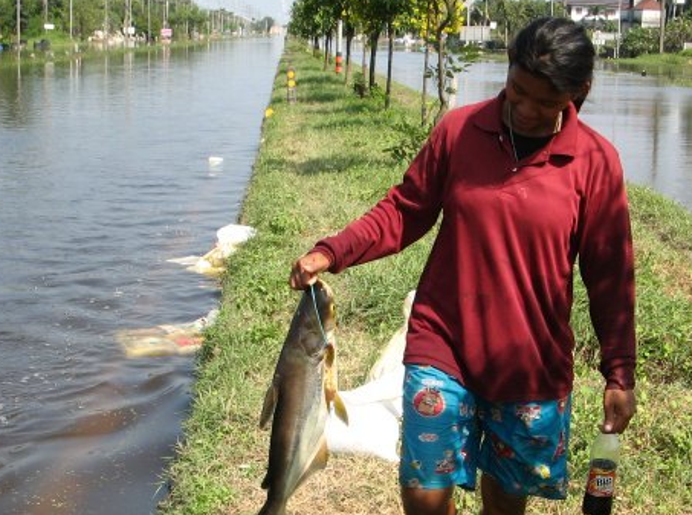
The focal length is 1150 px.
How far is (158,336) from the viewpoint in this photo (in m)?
8.83

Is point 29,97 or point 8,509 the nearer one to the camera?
point 8,509

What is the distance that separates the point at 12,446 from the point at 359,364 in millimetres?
2043

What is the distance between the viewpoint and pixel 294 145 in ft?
60.4

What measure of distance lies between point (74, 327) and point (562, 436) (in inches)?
258

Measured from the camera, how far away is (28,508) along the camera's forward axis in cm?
565

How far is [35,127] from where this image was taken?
2539 cm

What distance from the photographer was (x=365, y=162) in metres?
15.0

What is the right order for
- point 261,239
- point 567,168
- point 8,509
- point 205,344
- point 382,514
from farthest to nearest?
point 261,239 → point 205,344 → point 8,509 → point 382,514 → point 567,168

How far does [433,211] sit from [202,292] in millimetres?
7263

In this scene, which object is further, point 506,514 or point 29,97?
point 29,97

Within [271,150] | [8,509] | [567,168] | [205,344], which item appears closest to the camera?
[567,168]

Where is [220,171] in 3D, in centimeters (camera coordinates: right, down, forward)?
(-208, -142, 1920)

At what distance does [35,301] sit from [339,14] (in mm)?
21238

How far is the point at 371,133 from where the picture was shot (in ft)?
62.1

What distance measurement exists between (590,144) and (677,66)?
207 ft

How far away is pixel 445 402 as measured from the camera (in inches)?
122

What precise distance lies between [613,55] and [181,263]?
71.0m

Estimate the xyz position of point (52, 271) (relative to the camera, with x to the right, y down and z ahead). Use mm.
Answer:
(-2846, 135, 11187)

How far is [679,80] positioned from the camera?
49.9 m

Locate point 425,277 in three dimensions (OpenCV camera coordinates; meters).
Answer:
(0.22, 0.06, 3.19)

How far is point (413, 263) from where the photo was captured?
8.20 meters

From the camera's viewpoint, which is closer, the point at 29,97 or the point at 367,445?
the point at 367,445
